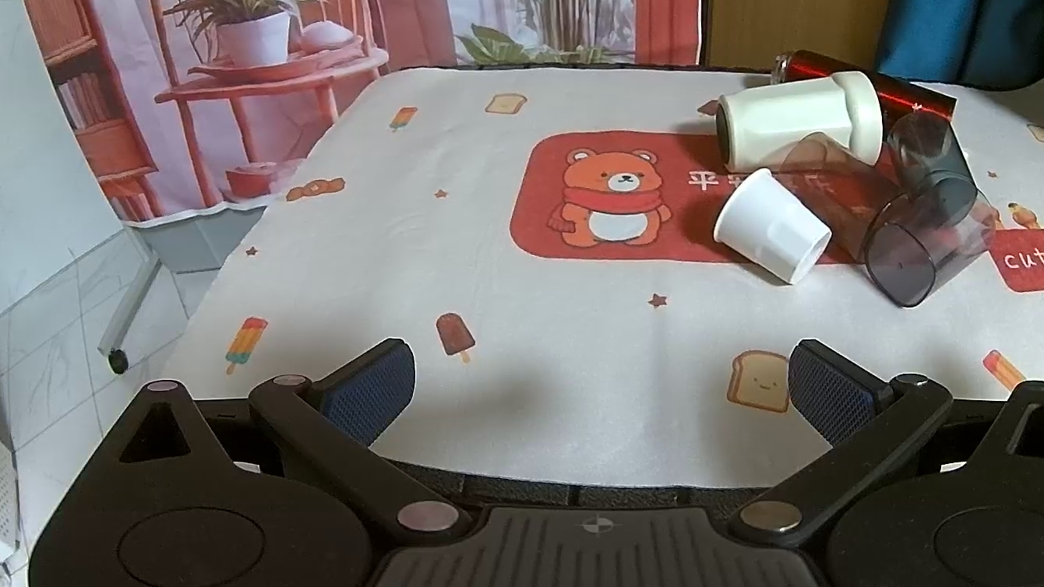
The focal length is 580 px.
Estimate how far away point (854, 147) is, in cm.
45.7
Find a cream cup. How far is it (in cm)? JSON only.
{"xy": [799, 127], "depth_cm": 45.5}
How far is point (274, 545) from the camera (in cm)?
4.8
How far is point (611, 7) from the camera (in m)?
0.827
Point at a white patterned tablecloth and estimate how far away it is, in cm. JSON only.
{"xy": [534, 306], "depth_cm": 39.0}
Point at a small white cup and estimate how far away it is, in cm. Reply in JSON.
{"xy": [772, 226], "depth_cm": 38.0}
